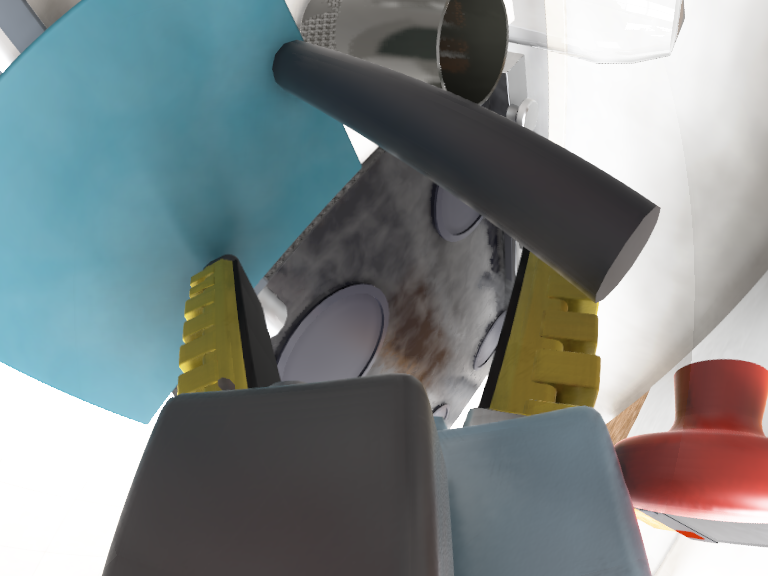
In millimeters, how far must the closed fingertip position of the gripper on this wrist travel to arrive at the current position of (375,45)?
182

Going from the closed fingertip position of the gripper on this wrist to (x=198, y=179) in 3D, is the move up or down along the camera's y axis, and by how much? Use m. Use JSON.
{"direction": "up", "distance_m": 0.028}

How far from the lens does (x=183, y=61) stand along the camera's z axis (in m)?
0.105

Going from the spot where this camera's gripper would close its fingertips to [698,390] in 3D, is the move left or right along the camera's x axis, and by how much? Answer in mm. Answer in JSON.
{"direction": "right", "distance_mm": 46}

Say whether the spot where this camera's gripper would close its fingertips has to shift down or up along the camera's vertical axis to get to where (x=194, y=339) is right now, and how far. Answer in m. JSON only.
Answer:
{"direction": "down", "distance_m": 0.027}

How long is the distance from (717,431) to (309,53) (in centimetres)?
14.4

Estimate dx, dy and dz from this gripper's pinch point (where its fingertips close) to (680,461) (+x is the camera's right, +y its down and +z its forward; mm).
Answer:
(34, 32, -108)

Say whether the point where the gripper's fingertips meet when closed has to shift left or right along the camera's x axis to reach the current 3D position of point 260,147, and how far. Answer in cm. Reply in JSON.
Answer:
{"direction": "left", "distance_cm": 5.0}

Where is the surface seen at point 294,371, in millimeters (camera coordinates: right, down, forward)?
(-108, 101, 462)

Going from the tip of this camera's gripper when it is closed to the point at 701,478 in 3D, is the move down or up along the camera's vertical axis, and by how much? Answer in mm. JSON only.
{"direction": "down", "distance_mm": 34}

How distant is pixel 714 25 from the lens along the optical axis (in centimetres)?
41.9

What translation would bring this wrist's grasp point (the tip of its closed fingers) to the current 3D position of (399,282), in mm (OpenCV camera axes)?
(22, 4, 425)

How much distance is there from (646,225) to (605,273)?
13 millimetres

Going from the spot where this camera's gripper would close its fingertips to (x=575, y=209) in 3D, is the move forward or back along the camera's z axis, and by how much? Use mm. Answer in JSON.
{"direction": "back", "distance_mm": 82}

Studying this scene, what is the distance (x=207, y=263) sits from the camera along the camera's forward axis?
15.2cm

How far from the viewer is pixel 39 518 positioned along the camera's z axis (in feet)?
3.318

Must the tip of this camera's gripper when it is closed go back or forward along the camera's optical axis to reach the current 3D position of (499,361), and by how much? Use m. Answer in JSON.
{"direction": "back", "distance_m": 0.066}

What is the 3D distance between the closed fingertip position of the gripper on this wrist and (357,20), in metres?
0.203

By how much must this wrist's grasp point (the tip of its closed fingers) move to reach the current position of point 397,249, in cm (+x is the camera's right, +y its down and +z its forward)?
(1.7, -3.9, 38.2)
